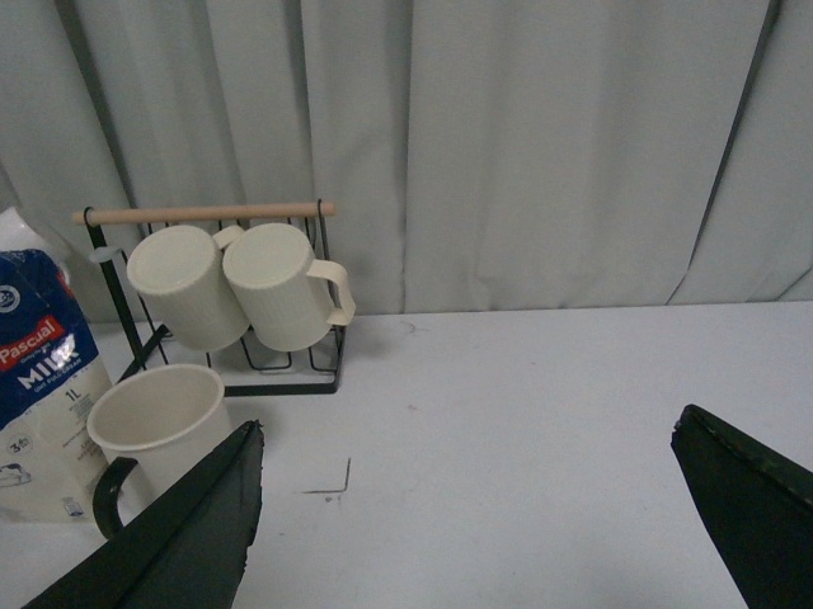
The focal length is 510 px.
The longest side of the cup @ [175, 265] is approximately 11.7 cm.
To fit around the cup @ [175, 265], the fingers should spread 6.9 cm.
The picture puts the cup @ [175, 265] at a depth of 41.7 cm.
